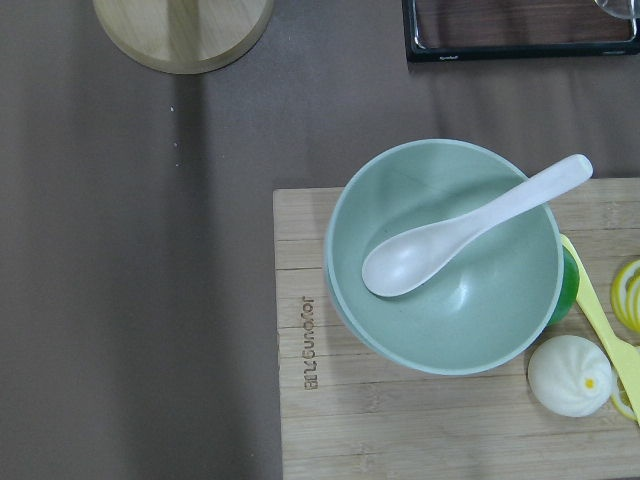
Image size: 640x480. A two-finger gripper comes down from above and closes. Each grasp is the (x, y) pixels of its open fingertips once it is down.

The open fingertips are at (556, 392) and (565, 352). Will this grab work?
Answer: No

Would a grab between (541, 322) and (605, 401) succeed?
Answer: Yes

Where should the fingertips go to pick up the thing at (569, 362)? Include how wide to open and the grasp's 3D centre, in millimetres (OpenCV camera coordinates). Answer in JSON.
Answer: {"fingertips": [[548, 424], [573, 321]], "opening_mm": 81, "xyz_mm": [186, 104, 358]}

